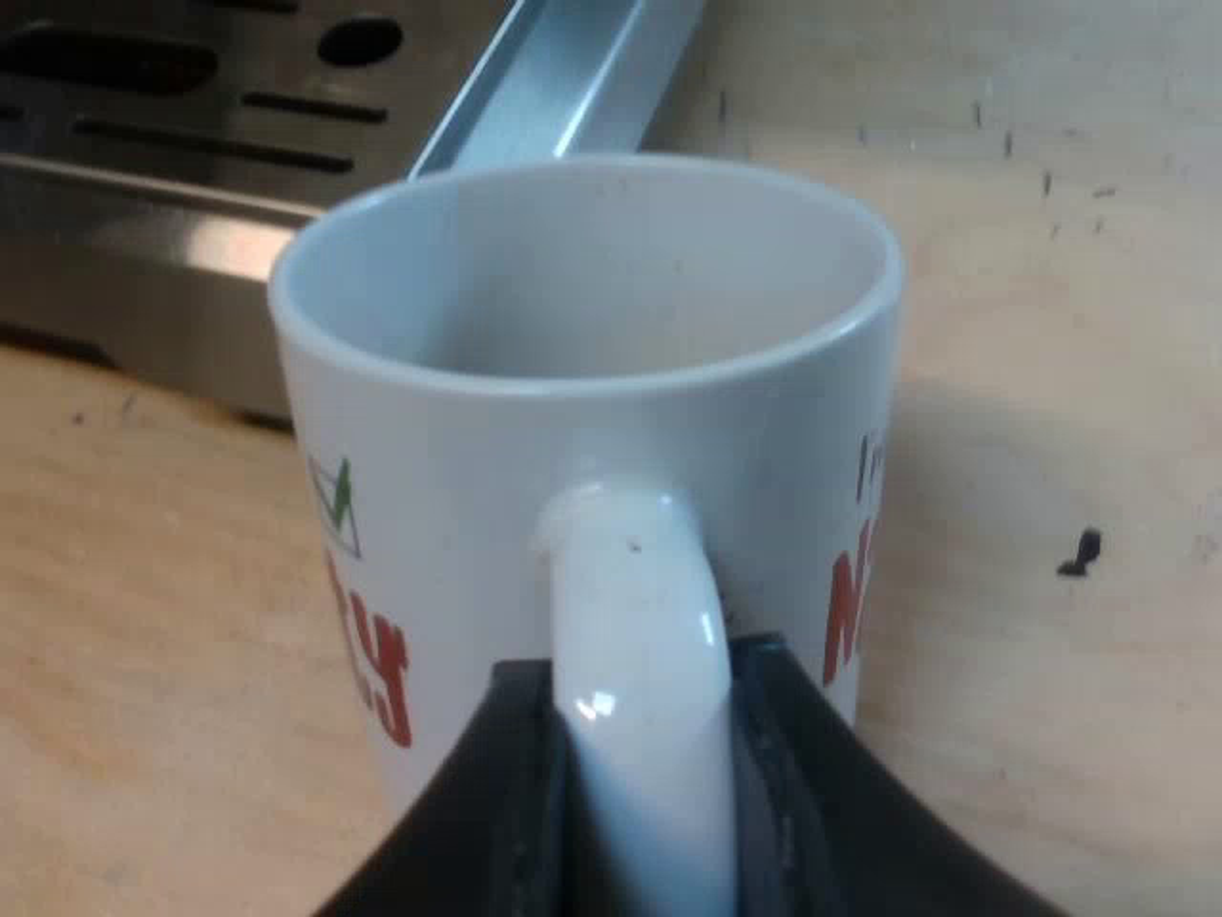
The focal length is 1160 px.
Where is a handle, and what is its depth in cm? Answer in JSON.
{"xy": [638, 635], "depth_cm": 10.5}
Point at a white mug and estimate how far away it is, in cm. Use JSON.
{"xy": [592, 383], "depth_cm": 12.6}
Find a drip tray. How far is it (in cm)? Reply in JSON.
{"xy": [176, 132], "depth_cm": 24.4}
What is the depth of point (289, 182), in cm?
23.0
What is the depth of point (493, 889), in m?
0.074
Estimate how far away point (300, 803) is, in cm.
21.9
